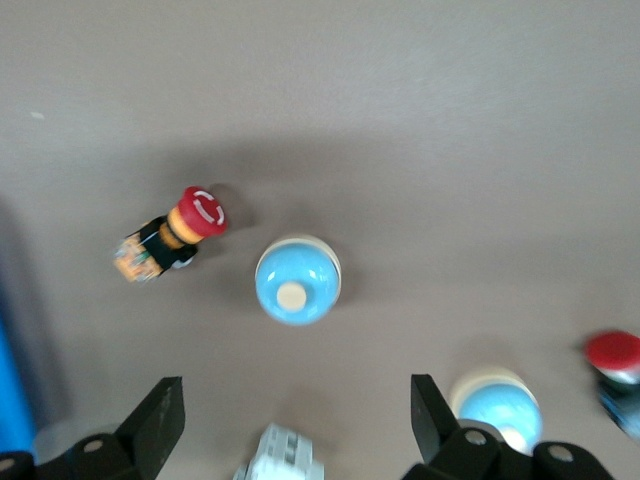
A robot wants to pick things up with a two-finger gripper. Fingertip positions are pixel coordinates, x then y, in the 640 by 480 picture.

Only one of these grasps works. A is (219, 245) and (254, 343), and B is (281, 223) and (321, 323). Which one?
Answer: B

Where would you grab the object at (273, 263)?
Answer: [[245, 259], [352, 291]]

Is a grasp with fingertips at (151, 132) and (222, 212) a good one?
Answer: No

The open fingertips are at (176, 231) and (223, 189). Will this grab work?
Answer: No

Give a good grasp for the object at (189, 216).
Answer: [[150, 203], [205, 267]]

